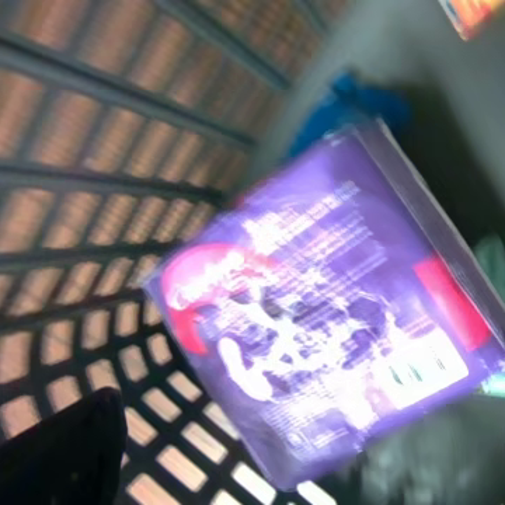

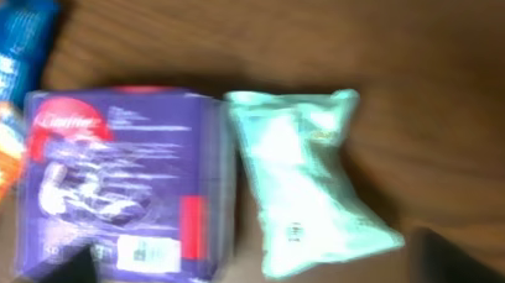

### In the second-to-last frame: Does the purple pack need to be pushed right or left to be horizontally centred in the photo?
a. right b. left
b. left

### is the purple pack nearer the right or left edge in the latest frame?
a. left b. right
a. left

